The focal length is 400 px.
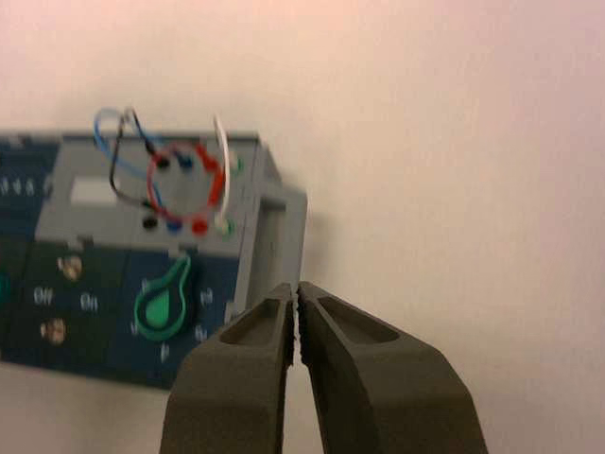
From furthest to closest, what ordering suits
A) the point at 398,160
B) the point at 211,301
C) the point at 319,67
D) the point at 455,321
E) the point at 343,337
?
the point at 319,67, the point at 398,160, the point at 455,321, the point at 211,301, the point at 343,337

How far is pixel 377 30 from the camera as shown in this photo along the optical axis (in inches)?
18.21

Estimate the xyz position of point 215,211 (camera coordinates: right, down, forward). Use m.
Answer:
(-0.074, -0.013, 0.334)

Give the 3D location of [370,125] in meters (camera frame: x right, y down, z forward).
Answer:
(0.070, -0.107, 0.429)

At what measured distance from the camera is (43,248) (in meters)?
0.346

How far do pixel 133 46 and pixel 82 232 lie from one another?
28.7cm

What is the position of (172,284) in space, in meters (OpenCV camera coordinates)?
(-0.099, 0.044, 0.300)

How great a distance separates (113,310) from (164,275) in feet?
0.169

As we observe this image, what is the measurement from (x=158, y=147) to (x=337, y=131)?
0.185 meters

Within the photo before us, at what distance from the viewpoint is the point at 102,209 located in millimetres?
350

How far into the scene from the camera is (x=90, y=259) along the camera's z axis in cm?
33.7

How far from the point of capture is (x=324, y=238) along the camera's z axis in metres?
0.398

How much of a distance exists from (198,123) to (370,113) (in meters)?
0.193

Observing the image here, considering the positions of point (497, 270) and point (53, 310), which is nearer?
point (53, 310)

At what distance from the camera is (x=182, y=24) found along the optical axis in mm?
504

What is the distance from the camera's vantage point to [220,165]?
1.133ft

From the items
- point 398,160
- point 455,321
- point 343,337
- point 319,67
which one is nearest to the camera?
point 343,337

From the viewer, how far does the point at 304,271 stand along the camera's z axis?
1.281ft

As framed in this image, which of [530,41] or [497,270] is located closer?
[497,270]

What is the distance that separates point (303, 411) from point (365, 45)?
1.272ft

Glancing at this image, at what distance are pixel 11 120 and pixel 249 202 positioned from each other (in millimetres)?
387

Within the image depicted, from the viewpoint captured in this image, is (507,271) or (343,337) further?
(507,271)

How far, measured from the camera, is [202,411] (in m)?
0.068
